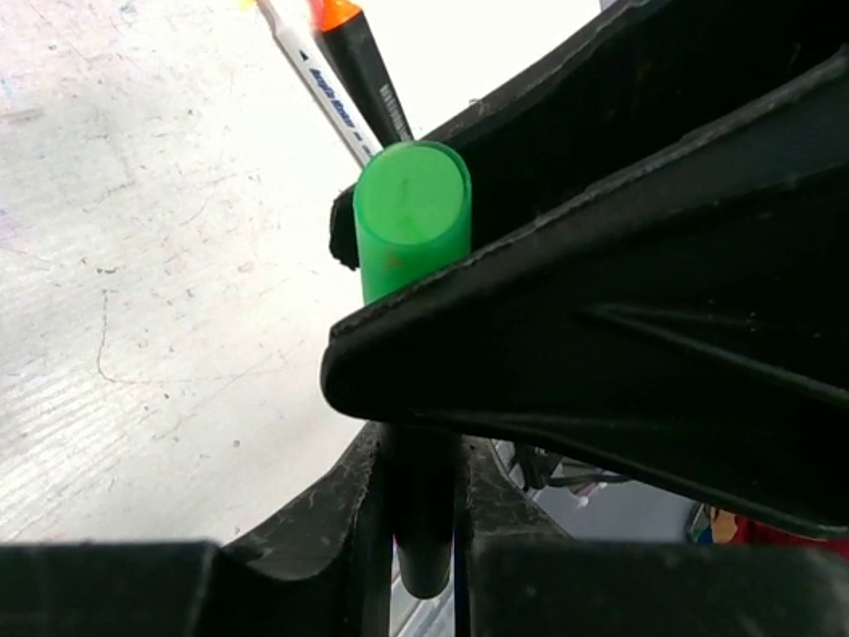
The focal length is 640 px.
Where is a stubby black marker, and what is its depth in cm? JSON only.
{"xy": [422, 539], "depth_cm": 12.2}
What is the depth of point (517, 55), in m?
0.47
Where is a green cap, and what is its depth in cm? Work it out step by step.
Position in the image: (413, 216)
Opposite edges: (354, 226), (471, 214)
Apparent size = √((471 − 354)² + (226 − 214)²) = 118 px
Actual size ≈ 1.6 cm
Distance = focal length × actual size ÷ apparent size = 640 × 1.6 ÷ 118 = 8.7 cm
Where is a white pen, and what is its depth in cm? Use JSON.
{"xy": [313, 71], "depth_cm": 29.4}
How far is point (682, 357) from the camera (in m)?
0.08
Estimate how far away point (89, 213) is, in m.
0.22
